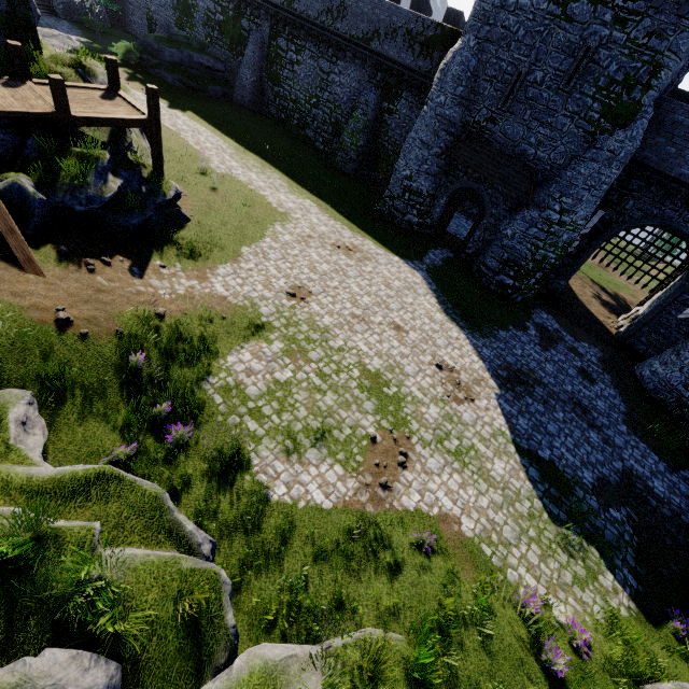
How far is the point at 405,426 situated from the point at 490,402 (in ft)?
14.3

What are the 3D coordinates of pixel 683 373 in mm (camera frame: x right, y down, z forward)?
(17353, 1462, 17656)

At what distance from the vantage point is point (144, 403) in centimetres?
952

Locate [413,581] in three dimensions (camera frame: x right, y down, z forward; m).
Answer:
(1.64, 5.60, 8.12)

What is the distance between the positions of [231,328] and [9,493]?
754 cm

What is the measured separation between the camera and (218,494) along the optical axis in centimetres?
834

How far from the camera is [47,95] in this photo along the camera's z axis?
12180 mm

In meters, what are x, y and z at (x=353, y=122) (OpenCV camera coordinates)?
(0.70, -16.91, 26.20)

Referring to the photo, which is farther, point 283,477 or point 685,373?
point 685,373

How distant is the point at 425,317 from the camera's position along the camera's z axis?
1664 centimetres

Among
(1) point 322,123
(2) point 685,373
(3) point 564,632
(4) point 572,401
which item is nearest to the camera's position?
(3) point 564,632

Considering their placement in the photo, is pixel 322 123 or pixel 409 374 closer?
pixel 409 374

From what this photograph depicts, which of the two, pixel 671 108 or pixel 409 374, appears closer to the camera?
pixel 409 374

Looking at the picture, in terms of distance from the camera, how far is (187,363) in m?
10.8

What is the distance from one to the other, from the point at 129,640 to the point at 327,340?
32.4 feet

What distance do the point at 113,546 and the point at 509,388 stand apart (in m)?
14.4

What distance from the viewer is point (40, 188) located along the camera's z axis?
10.5 meters

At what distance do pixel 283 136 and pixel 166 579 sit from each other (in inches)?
1271

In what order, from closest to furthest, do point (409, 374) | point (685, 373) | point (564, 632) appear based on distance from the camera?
point (564, 632), point (409, 374), point (685, 373)

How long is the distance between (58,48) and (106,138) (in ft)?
20.6

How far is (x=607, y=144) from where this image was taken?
54.3 ft

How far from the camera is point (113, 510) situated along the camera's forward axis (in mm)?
6273

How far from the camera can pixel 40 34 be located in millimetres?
16203
